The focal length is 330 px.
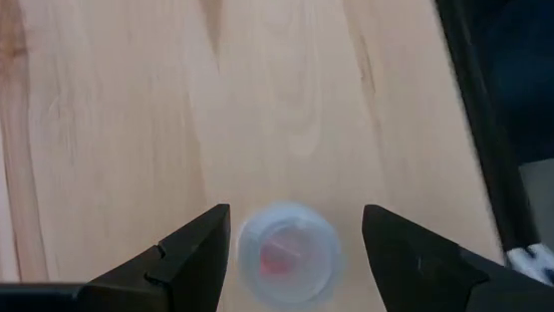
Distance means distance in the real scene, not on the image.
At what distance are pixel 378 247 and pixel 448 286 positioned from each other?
3.0 centimetres

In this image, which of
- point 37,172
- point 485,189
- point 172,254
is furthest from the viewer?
point 485,189

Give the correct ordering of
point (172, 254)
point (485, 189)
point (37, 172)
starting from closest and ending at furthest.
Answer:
point (172, 254) → point (37, 172) → point (485, 189)

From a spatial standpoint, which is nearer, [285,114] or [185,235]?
[185,235]

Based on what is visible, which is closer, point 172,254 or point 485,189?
point 172,254

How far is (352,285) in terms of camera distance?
0.159 m

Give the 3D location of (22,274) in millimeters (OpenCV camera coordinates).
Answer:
(-114, 53, 141)

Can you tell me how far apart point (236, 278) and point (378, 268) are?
80 millimetres

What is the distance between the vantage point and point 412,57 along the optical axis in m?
0.184

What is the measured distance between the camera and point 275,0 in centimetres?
17.9

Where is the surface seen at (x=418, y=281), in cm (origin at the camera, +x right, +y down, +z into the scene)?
(3.3, 2.9, 7.5)

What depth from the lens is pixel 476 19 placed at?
0.648 ft

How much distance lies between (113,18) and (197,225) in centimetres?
13.5

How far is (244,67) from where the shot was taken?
17.0 centimetres

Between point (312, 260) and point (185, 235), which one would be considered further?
point (312, 260)

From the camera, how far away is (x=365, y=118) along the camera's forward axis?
174 millimetres

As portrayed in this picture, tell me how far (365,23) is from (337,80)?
1.52 inches

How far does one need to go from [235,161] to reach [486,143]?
138 mm

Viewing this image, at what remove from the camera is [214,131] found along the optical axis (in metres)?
0.163

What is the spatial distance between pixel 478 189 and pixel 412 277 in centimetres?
12.6

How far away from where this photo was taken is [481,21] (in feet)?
0.647

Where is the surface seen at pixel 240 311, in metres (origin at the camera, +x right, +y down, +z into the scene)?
(-0.017, 0.073, 0.151)

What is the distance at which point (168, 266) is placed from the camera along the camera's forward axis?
64 mm
